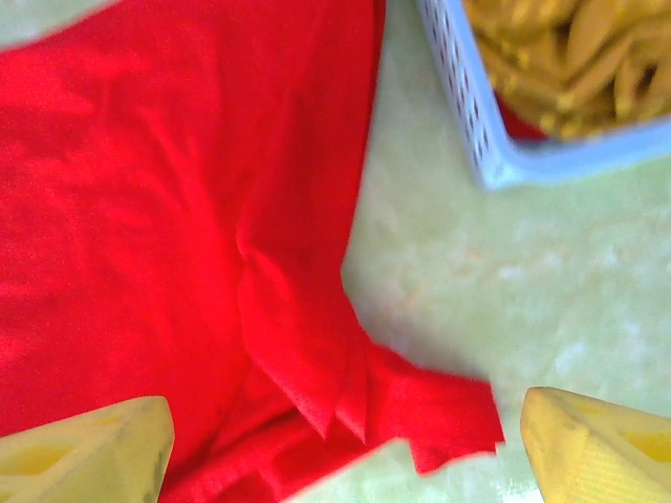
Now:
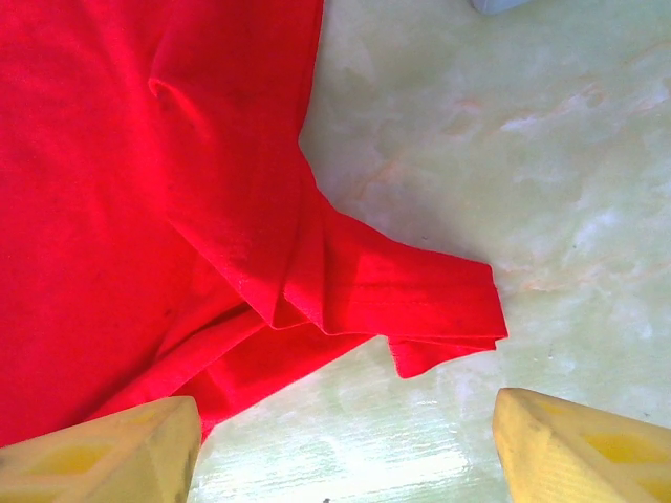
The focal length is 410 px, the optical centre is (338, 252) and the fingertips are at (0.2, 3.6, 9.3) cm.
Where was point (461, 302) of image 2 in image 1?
[468, 414]
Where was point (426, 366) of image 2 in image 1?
[439, 464]
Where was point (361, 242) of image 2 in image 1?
[392, 369]
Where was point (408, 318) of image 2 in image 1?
[427, 427]
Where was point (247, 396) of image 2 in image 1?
[291, 489]
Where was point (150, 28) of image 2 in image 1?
[223, 181]
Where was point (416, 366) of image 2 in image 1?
[430, 464]
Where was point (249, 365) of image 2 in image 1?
[293, 463]
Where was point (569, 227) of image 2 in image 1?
[550, 354]
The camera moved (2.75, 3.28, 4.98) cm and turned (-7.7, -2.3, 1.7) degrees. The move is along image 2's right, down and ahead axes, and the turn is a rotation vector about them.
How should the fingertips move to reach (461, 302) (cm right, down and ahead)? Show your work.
Match in image 1: (468, 414)
Lens distortion: small
Without the rotation = (468, 414) rotated by (7.7, 2.3, -1.7) degrees = (484, 351)
Shift in y = 351 - 302 = 49 px
Pixels from centre = 351 - 252 = 99 px
Depth = (focal length × move down - pixels from centre × move ahead) / shift = (410 × 3.28 - 99 × 4.98) / 49 = (1344.8 - 493.02) / 49 = 851.78 / 49 = 17.4 cm
Right of the camera = (x - centre x) × depth / focal length = (461 - 338) × 17.4 / 410 = 5.2 cm
Down from the camera = (y - centre y) × depth / focal length = (302 - 252) × 17.4 / 410 = 2.1 cm
From the fingertips = (right, down, depth) - fingertips = (5.2, 2.1, 17.4) - (0.2, 3.6, 9.3) = (5.0, -1.5, 8.1) cm
If I closed now, would that point be between the fingertips? no
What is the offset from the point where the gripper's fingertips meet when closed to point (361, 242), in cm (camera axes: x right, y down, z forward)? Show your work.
Match in image 1: (392, 369)
Lens distortion: small
Without the rotation = (392, 369) rotated by (7.7, 2.3, -1.7) degrees = (410, 310)
Shift in y = 310 - 242 = 68 px
Pixels from centre = 310 - 252 = 58 px
Depth = (focal length × move down - pixels from centre × move ahead) / shift = (410 × 3.28 - 58 × 4.98) / 68 = (1344.8 - 288.84) / 68 = 1055.96 / 68 = 15.5 cm
Right of the camera = (x - centre x) × depth / focal length = (361 - 338) × 15.5 / 410 = 0.9 cm
Down from the camera = (y - centre y) × depth / focal length = (242 - 252) × 15.5 / 410 = -0.4 cm
From the fingertips = (right, down, depth) - fingertips = (0.9, -0.4, 15.5) - (0.2, 3.6, 9.3) = (0.7, -4.0, 6.2) cm
If I closed now, would that point be between the fingertips? no
